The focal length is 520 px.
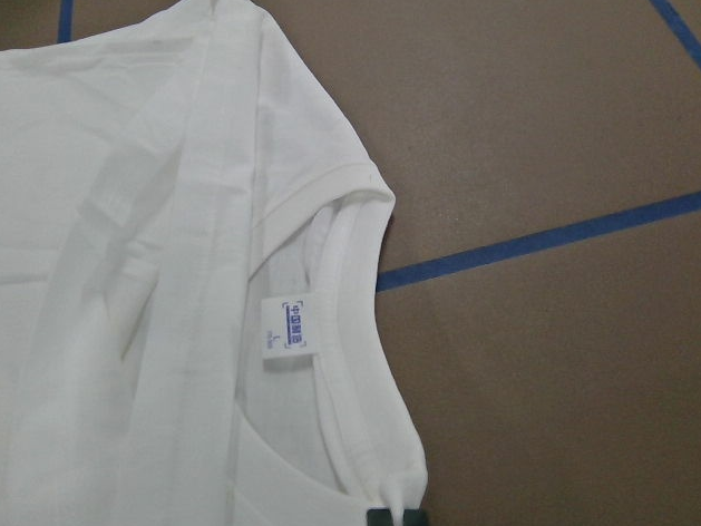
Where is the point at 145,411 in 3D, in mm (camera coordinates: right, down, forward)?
(-93, 67, 233)

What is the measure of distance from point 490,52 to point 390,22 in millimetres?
72

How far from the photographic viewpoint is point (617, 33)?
1.053 feet

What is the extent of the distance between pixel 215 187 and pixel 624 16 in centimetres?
27.8

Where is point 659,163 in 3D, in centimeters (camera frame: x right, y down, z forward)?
(16.6, -5.4, 27.6)

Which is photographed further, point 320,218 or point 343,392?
point 320,218

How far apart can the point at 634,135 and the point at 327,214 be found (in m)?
0.177

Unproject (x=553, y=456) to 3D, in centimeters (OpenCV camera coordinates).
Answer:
(8.6, 8.2, 21.9)

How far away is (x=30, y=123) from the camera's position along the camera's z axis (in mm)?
335

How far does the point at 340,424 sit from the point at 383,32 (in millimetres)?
256

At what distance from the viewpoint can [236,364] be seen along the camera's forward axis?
0.789 feet

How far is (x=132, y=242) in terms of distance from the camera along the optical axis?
0.276m

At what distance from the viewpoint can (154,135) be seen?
30.6 centimetres

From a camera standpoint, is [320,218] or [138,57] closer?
[320,218]

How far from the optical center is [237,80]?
31.7 cm

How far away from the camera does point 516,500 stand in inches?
8.39

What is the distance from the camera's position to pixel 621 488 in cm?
21.1

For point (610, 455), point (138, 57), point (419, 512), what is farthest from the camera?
point (138, 57)

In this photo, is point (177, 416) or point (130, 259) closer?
point (177, 416)

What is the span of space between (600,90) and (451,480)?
0.236 meters

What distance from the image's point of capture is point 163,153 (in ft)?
0.979

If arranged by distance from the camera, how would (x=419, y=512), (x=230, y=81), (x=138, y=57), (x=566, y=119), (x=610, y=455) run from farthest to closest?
(x=138, y=57), (x=230, y=81), (x=566, y=119), (x=610, y=455), (x=419, y=512)

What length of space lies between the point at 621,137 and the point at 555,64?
65mm
